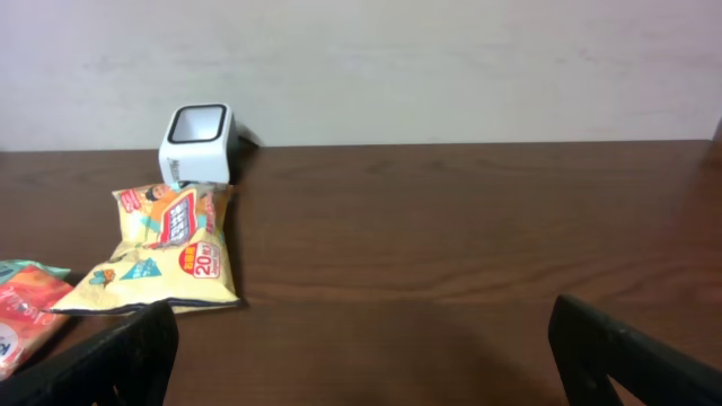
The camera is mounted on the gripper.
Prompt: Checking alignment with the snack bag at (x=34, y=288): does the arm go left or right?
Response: left

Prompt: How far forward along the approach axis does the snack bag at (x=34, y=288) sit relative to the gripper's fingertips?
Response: approximately 15.9 centimeters

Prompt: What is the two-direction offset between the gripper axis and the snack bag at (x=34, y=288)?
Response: left 25.7 centimeters, down 11.0 centimeters

